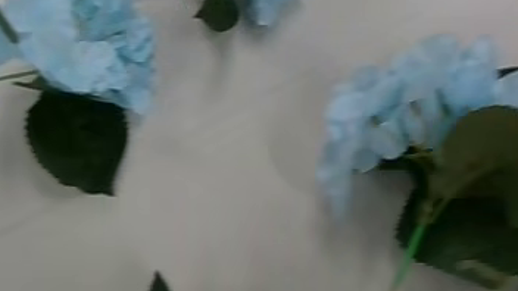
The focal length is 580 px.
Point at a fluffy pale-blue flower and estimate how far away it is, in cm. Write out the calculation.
Location: (93, 34)
Edges: (3, 8), (153, 53)
Span in pixels = sqrt((153 - 3)^2 + (53 - 8)^2) = 157 px
Actual span: about 13.3 cm
Depth = focal length * actual span / span in pixels = 580 * 13.3 / 157 = 49.1 cm
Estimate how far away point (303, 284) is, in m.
0.403
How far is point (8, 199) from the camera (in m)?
0.499
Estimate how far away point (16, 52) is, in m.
0.449
